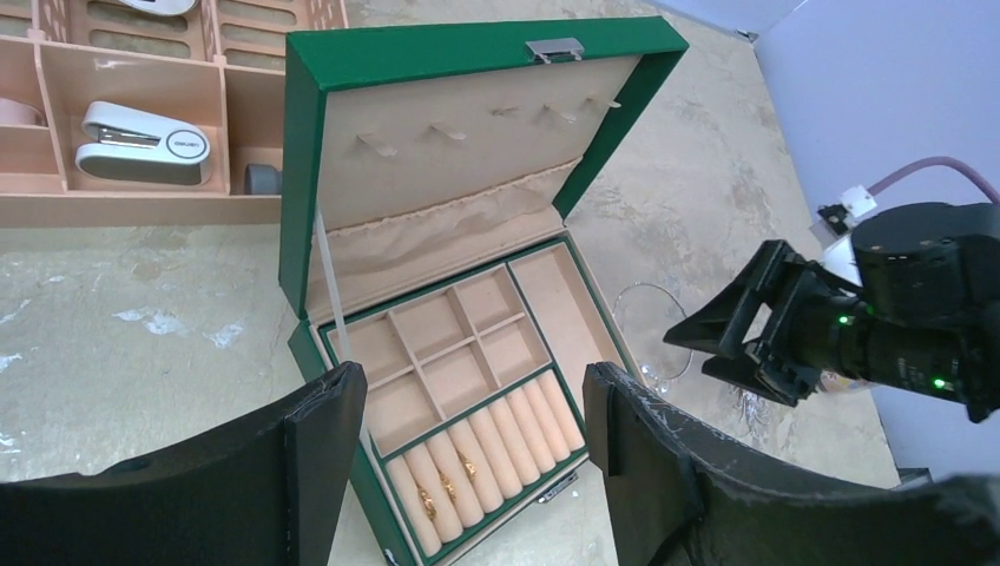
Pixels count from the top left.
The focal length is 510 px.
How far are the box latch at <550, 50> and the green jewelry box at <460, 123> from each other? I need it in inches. Around 2.4in.
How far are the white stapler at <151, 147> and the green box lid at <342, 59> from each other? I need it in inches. Around 7.4in.
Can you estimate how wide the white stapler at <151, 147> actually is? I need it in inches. Around 1.6in.
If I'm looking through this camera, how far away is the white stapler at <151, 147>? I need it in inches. Around 11.5in.
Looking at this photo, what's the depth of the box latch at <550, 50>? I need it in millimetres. Around 226mm.
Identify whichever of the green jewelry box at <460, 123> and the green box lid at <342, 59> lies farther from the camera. The green jewelry box.
